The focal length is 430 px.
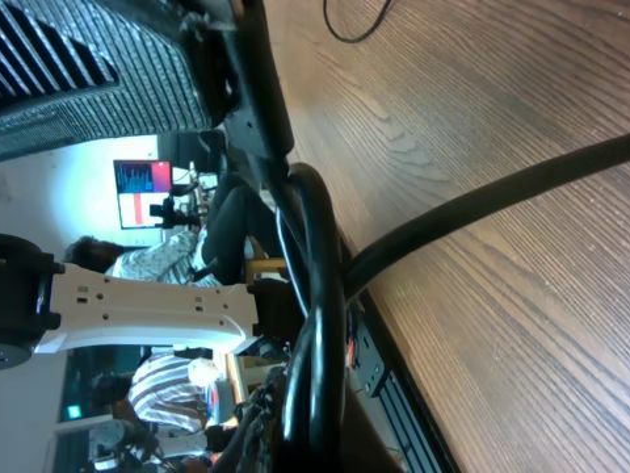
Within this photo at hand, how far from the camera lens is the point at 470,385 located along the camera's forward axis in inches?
14.47

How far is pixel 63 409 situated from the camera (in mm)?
3746

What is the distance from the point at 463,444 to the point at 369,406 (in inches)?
6.55

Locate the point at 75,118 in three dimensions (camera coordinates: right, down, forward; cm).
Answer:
(-4.2, -2.1, 7.5)

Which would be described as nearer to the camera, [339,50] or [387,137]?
[387,137]

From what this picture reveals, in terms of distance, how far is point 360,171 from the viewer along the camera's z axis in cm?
56.0

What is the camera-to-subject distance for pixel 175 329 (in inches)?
15.82

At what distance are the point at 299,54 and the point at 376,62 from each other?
31.5cm

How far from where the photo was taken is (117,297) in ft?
1.246

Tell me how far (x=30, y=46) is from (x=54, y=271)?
1.121 ft

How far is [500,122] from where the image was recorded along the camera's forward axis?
1.063 ft

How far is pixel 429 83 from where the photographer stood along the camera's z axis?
40.8 cm

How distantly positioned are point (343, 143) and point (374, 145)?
99 millimetres

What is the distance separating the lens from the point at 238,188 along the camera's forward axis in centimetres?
182.3

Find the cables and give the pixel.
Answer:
[316, 250]

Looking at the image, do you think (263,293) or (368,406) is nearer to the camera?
(263,293)

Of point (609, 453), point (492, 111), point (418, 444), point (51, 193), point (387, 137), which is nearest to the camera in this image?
point (609, 453)

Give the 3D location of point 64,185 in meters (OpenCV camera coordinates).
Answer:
(-1.942, -0.393, 3.309)
